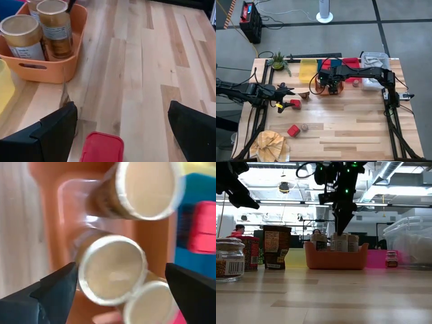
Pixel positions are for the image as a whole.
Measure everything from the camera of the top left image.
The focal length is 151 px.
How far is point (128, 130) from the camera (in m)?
0.28
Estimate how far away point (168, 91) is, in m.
0.35
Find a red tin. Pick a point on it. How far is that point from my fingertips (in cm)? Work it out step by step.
Where the fingertips would meet: pixel (122, 109), depth ≈ 11.0 cm
Red tin: pixel (101, 149), depth ≈ 17.7 cm
Ahead = object depth − fingertip depth = 17.7 − 11.0 = 6.7 cm
Right of the fingertips ≈ -1.8 cm
Down from the fingertips ≈ 5.9 cm
Straight-line distance = √(ahead² + right² + down²) = √(6.7² + (-1.8)² + 5.9²) = 9.1 cm
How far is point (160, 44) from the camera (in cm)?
45.2
